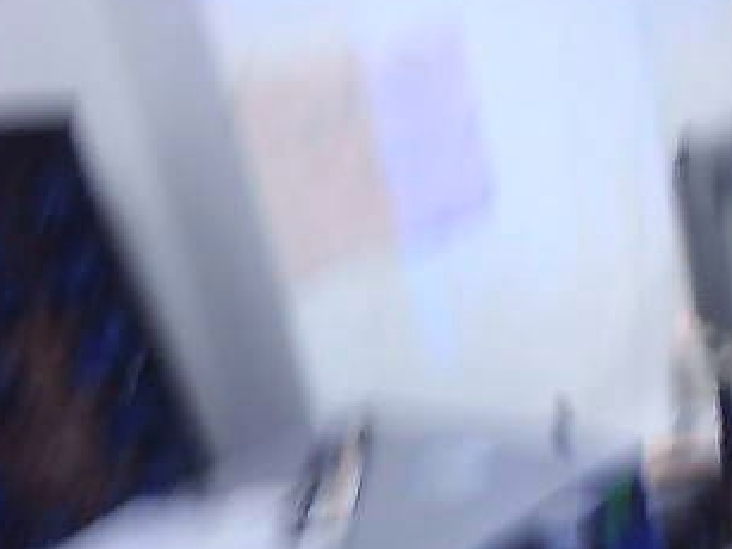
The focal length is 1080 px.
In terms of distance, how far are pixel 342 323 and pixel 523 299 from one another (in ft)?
0.821

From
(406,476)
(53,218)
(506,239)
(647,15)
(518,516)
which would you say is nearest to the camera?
(518,516)

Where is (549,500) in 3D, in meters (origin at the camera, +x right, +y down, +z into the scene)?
(0.121, 0.149, 0.706)

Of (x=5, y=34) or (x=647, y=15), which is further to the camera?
(x=647, y=15)

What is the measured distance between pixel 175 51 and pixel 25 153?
0.167 meters

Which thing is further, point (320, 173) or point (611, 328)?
point (611, 328)

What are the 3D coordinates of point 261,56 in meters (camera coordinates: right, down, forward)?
(-0.095, -0.200, 1.018)

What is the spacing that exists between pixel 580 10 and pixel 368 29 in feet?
1.015

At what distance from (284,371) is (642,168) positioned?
540 mm

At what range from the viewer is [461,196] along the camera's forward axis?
1.160m

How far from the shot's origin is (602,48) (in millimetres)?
1279

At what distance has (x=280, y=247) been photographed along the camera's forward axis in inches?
40.74

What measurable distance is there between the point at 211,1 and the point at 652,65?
2.301 ft

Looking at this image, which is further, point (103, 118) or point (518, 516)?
point (103, 118)

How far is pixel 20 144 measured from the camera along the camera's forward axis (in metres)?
1.013

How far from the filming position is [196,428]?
103.9 cm

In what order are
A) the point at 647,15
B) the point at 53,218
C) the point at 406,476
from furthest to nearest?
the point at 647,15 → the point at 53,218 → the point at 406,476

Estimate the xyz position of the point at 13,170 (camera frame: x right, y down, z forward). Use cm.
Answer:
(-30.6, -9.1, 100.9)

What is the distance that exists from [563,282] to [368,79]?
14.03 inches

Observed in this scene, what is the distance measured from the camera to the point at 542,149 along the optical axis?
122.7cm

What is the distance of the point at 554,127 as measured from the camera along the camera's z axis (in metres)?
1.239

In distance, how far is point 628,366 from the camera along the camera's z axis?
4.387 feet

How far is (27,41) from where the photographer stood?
1088 mm
